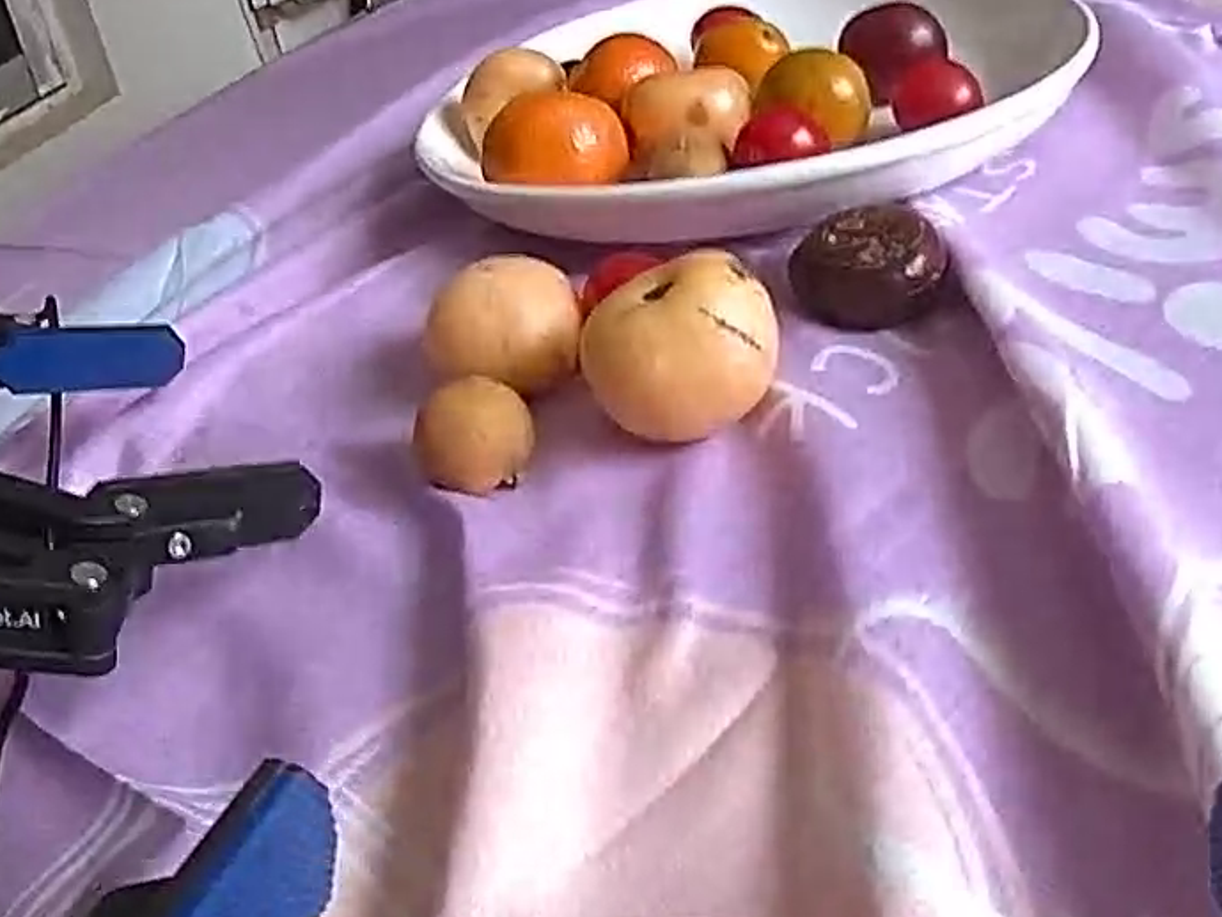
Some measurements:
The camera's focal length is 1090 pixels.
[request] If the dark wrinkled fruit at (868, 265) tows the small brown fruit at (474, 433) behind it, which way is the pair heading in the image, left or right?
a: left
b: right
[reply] b
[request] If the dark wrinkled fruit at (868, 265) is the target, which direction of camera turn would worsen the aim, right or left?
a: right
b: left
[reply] b
